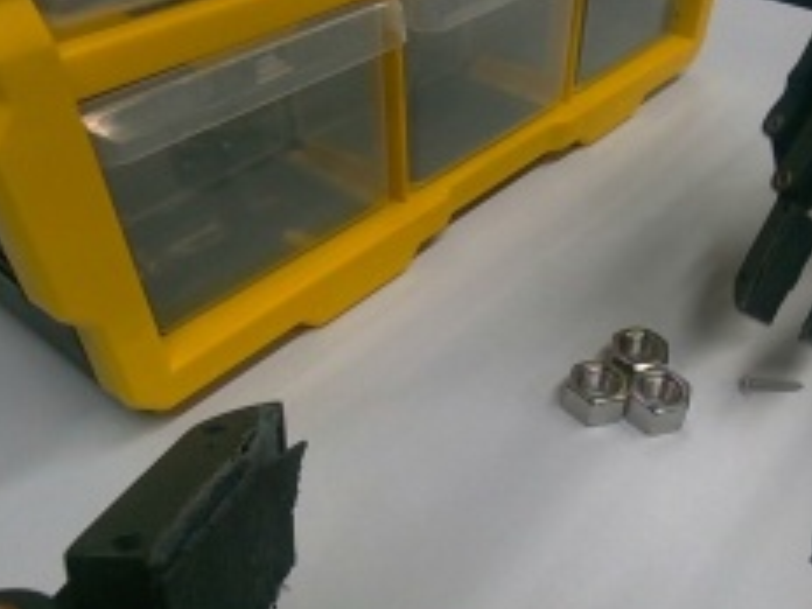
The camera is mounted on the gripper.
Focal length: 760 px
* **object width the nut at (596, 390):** 2.2 centimetres
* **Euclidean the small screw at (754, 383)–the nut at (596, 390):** 6.4 centimetres
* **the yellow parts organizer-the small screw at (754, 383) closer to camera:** The yellow parts organizer
